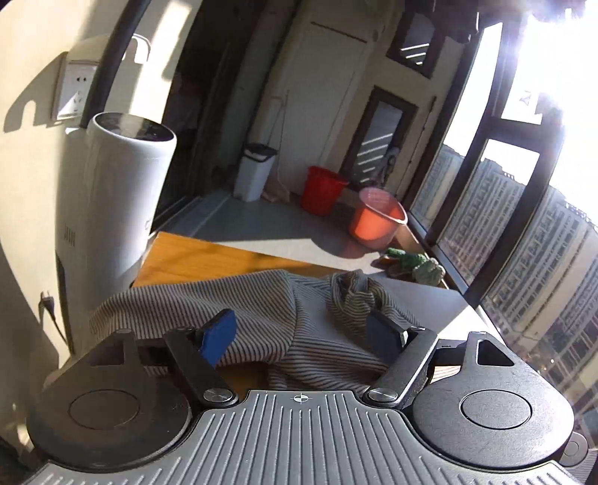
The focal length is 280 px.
The white bin near 258,157 has a width of 9.1in.
In camera coordinates, the white bin near 258,157 has a depth of 78.4in.
Looking through the camera, the white cylindrical appliance near 108,194 is about 9.3in away.
Straight-line distance, the white bin near 258,157 to the white cylindrical appliance near 108,194: 73.1in.
